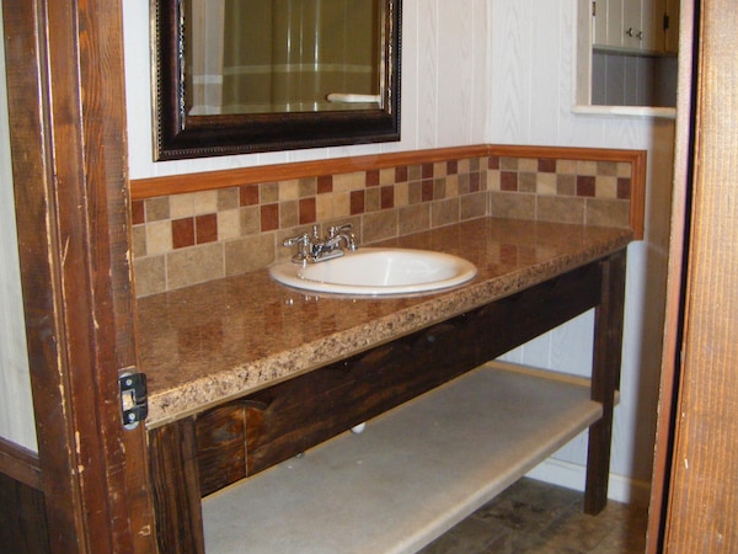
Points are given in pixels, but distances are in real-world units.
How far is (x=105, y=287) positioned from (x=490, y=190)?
204cm

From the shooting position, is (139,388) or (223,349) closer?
(139,388)

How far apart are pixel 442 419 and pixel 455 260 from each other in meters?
0.50

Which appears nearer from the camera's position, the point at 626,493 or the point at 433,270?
the point at 433,270

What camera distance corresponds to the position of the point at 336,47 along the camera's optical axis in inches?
85.5

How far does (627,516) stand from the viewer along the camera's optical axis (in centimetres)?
273

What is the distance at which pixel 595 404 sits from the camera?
2.57 metres

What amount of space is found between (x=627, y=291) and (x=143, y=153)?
1.61m

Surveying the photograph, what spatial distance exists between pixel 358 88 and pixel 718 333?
68.9 inches

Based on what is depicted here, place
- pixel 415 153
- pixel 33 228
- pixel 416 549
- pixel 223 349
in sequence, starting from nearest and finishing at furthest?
pixel 33 228 < pixel 223 349 < pixel 416 549 < pixel 415 153

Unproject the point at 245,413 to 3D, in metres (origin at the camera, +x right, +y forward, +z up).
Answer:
(-0.19, 1.37, -0.21)

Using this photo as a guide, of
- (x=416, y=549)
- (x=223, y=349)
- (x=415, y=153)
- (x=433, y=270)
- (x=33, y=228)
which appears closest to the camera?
(x=33, y=228)

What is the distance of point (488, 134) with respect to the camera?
2.87m

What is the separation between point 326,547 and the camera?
1651mm

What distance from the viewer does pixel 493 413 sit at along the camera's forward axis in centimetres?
243

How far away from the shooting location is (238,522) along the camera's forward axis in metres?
1.74

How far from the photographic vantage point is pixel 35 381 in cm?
103

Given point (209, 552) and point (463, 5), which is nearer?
point (209, 552)

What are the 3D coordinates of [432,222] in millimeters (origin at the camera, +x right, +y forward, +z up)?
(193, 2637, 166)

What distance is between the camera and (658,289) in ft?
8.70

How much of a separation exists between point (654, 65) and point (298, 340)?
298 cm

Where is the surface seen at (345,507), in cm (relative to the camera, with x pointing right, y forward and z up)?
(-5, 181, -48)

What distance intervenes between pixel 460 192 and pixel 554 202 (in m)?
0.30
